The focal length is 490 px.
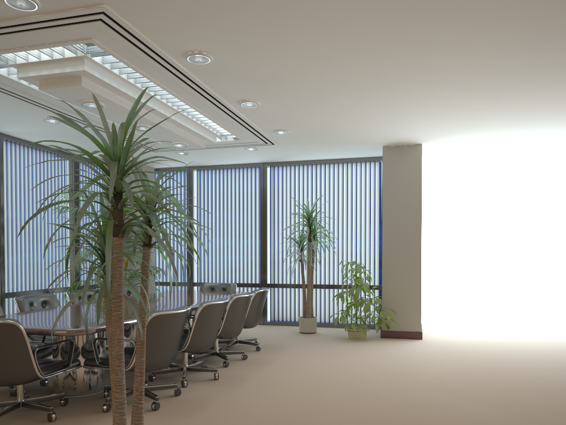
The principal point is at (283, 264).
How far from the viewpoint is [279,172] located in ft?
30.1

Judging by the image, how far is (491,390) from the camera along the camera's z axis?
4787 millimetres

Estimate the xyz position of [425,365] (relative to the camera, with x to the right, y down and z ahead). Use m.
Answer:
(1.72, 1.21, 5.85)

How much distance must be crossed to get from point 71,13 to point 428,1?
8.09 feet

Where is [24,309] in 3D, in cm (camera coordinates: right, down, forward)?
(-290, 50, 547)

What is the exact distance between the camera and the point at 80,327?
12.8ft

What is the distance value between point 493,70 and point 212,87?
2.71 m

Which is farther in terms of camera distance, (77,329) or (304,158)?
(304,158)

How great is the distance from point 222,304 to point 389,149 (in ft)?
13.5

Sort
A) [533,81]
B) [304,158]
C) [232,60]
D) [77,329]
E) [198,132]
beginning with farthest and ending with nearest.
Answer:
1. [304,158]
2. [198,132]
3. [533,81]
4. [232,60]
5. [77,329]

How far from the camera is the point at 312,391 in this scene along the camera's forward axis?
15.6 ft

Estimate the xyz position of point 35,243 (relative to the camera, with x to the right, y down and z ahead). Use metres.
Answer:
(-3.89, -0.33, 7.67)

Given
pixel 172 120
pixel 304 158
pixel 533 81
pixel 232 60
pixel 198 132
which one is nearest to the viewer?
pixel 232 60

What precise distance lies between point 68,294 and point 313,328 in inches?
151

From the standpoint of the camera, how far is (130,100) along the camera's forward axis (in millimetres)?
5111

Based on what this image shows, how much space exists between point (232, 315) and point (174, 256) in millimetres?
4422

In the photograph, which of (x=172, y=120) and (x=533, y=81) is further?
(x=172, y=120)

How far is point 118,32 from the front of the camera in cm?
374

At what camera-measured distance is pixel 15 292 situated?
716 centimetres

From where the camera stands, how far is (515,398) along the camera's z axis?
4.53 meters

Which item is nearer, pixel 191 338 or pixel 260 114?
pixel 191 338

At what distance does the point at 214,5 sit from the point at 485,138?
17.0 feet

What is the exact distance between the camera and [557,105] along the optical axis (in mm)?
5600
